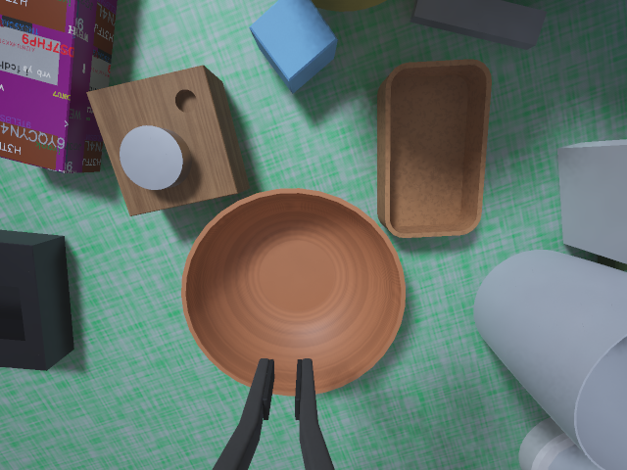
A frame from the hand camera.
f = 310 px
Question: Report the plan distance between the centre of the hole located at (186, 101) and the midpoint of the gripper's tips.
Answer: 14 centimeters

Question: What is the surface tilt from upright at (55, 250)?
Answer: 0°

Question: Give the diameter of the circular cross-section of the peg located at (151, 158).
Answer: 4 centimeters

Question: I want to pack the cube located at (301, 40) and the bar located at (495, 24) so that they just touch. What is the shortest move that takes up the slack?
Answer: 6 centimeters

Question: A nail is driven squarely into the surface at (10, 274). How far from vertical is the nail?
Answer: 0°

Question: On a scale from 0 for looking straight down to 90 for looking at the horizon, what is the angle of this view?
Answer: 13°

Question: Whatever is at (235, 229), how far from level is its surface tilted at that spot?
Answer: 55°

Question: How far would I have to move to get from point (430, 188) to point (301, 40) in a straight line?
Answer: 14 centimeters

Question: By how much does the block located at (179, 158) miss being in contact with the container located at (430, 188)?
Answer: 10 centimeters

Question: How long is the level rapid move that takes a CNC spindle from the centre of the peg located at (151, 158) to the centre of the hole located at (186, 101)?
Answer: 4 centimeters

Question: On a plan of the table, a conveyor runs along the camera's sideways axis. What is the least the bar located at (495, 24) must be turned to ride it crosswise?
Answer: 77°

